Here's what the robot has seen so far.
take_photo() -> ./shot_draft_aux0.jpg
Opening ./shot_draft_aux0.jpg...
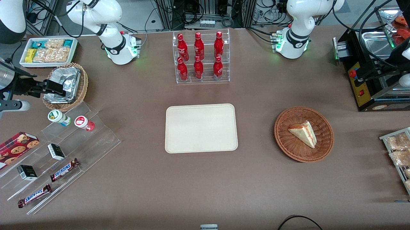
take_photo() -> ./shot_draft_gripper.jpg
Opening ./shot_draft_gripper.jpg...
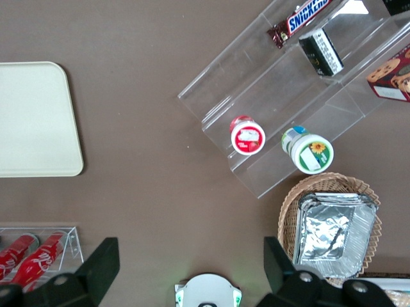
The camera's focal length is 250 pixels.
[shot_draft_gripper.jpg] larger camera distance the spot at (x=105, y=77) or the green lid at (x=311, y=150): the spot at (x=105, y=77)
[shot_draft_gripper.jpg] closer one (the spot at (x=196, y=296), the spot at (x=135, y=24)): the spot at (x=135, y=24)
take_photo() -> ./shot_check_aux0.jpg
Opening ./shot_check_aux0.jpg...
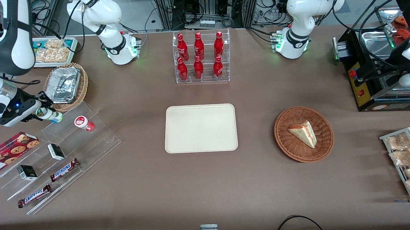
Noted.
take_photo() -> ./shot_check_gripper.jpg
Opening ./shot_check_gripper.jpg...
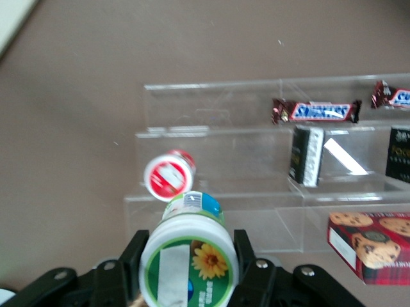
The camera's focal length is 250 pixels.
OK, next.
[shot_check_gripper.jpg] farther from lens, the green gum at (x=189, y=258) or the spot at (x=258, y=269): the green gum at (x=189, y=258)
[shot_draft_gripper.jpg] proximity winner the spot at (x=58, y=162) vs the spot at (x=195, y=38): the spot at (x=195, y=38)
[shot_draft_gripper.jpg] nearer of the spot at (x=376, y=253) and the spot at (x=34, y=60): the spot at (x=34, y=60)
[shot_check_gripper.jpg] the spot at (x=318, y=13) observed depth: 422 mm
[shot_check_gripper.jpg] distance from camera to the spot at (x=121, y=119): 454 mm
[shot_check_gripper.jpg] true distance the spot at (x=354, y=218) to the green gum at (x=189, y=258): 250 mm
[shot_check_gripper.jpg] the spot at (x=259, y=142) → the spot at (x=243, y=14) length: 223 mm
